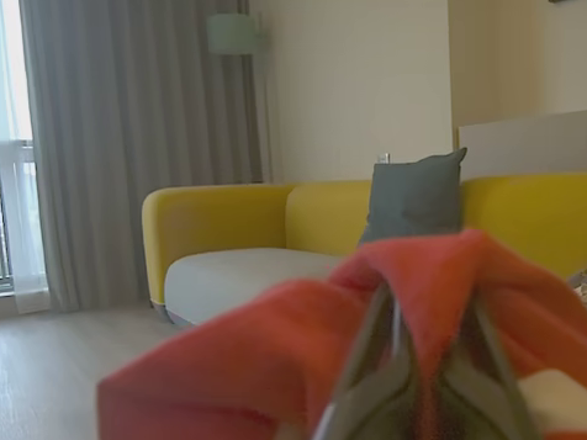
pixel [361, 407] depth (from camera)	7.7 cm
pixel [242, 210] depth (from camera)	297.1 cm
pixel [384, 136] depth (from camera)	281.5 cm
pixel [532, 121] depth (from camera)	185.1 cm
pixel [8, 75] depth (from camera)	348.5 cm
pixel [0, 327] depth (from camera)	326.2 cm
